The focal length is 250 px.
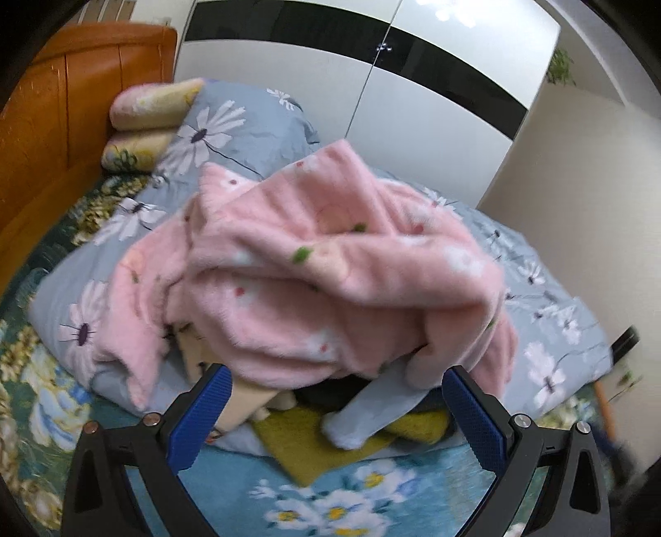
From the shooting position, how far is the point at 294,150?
0.588m

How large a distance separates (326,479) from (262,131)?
664 mm

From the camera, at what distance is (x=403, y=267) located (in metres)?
0.165

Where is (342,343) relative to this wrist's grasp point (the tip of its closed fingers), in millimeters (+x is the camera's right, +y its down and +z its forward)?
(6, 9, 73)

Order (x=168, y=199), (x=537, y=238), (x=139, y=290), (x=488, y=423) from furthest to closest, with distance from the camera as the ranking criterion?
(x=537, y=238), (x=168, y=199), (x=139, y=290), (x=488, y=423)

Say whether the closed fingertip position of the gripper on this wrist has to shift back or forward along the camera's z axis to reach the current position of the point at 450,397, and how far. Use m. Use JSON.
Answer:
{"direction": "back", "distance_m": 0.032}

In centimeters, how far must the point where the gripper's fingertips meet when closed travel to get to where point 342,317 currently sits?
7.2

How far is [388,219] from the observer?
0.652 ft

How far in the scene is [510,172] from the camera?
2.083 meters

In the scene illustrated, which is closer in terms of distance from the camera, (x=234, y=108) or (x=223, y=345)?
(x=223, y=345)

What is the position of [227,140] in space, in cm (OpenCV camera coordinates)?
(-23.4, -32.5, 44.3)

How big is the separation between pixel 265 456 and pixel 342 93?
1.333 m

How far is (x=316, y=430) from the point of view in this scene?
0.854 feet

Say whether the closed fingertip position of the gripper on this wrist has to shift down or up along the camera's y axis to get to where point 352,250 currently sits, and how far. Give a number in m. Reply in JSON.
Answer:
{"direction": "up", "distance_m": 0.063}

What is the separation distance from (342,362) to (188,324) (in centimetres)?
16.2

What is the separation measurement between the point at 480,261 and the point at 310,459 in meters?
0.268

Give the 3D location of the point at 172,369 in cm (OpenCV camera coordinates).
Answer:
(-19.3, 9.3, 24.5)

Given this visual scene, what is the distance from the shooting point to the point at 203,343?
0.222 meters

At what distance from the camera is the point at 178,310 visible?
0.221 metres

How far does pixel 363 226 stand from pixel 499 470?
0.181m

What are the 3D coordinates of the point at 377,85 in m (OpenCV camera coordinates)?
(0.205, -0.984, 0.906)

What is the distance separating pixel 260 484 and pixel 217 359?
17.3cm

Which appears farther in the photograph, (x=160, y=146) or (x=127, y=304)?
(x=160, y=146)

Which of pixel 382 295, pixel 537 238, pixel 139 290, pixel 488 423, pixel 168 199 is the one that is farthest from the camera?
pixel 537 238

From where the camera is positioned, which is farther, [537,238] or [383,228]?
[537,238]

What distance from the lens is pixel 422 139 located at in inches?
44.05

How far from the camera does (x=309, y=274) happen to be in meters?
0.168
